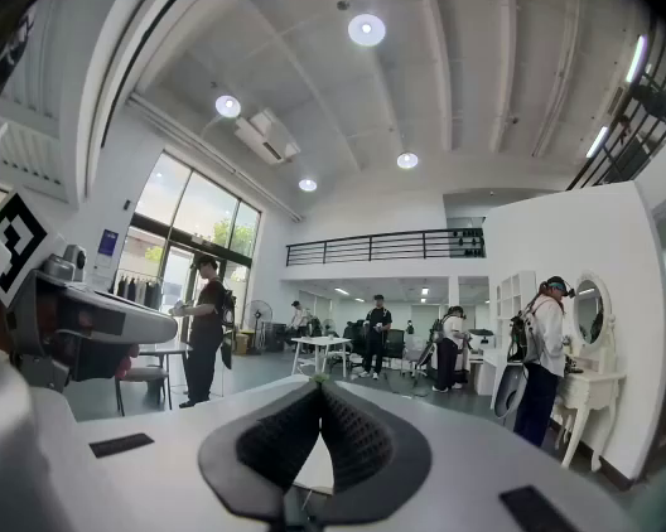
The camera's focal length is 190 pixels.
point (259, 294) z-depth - 534.0 centimeters
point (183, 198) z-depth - 386.1 centimeters
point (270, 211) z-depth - 605.1 centimeters
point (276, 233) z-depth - 622.1 centimeters
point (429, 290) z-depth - 548.8 centimeters
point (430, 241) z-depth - 508.4 centimeters
